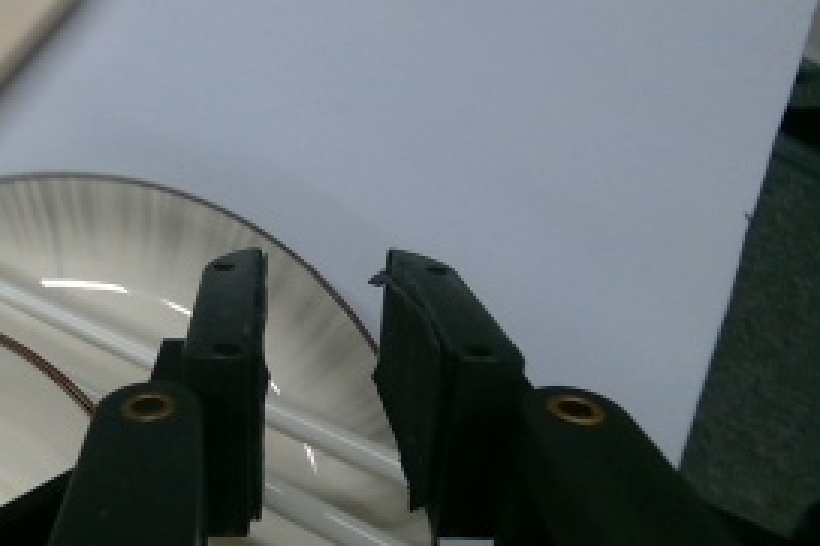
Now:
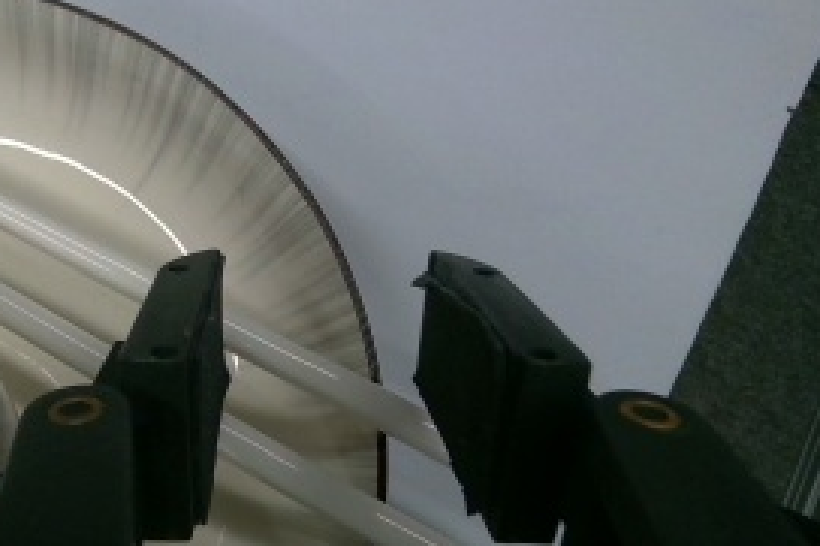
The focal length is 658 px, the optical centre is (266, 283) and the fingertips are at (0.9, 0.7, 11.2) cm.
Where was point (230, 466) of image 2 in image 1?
[312, 536]
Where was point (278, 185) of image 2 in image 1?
[330, 313]
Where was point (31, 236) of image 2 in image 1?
[121, 351]
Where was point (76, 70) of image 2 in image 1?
[166, 234]
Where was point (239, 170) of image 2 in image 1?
[298, 302]
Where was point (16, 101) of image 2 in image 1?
[118, 257]
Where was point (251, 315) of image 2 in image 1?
[316, 415]
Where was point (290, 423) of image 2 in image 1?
[358, 503]
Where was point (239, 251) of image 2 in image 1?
[301, 366]
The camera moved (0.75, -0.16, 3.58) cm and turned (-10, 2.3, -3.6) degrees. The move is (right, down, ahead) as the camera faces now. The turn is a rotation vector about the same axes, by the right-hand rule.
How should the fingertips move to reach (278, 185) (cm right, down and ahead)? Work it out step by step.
Same point in image 1: (330, 313)
Lens distortion: small
Without the rotation = (330, 313) rotated by (10, -2.3, 3.6) degrees = (305, 201)
Disparity in x = 305 − 278 = 27 px
Pixels from centre = 305 − 266 = 39 px
Depth = (focal length × move right − pixels from centre × move ahead) / disparity = (658 × 0.75 − 39 × 3.58) / 27 = (493.5 − 139.62) / 27 = 353.88 / 27 = 13.1 cm
Right of the camera = (x − centre x) × depth / focal length = (278 − 266) × 13.1 / 658 = 0.2 cm
Down from the camera = (y − centre y) × depth / focal length = (185 − 283) × 13.1 / 658 = -2.0 cm
Offset = (right, down, depth) − fingertips = (0.2, -2.0, 13.1) − (0.9, 0.7, 11.2) = (-0.7, -2.7, 1.9) cm
Between the fingers? no
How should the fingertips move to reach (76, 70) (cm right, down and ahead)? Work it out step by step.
Same point in image 1: (166, 234)
Lens distortion: small
Without the rotation = (166, 234) rotated by (10, -2.3, 3.6) degrees = (142, 108)
Disparity in x = 142 − 76 = 66 px
Pixels from centre = 142 − 266 = -124 px
Depth = (focal length × move right − pixels from centre × move ahead) / disparity = (658 × 0.75 − (-124) × 3.58) / 66 = (493.5 − (-443.92)) / 66 = 937.42 / 66 = 14.2 cm
Right of the camera = (x − centre x) × depth / focal length = (76 − 266) × 14.2 / 658 = -4.1 cm
Down from the camera = (y − centre y) × depth / focal length = (70 − 283) × 14.2 / 658 = -4.6 cm
Offset = (right, down, depth) − fingertips = (-4.1, -4.6, 14.2) − (0.9, 0.7, 11.2) = (-5.0, -5.3, 3.0) cm
Between the fingers? no
